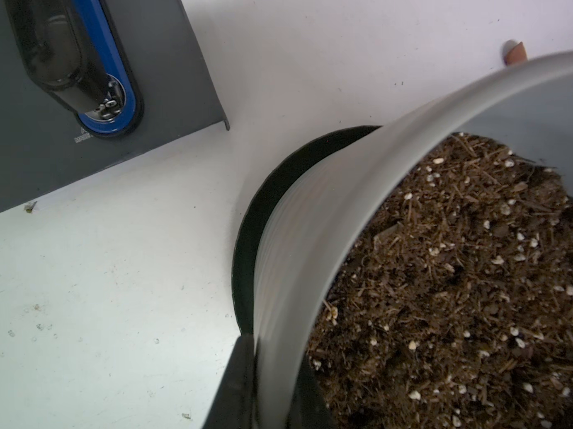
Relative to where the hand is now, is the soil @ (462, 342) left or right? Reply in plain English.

The answer is right.

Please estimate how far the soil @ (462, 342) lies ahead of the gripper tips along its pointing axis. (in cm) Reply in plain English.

Close to 5 cm.

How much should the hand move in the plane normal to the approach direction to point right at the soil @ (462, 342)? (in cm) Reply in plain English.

You'd move 11 cm right and 6 cm down.

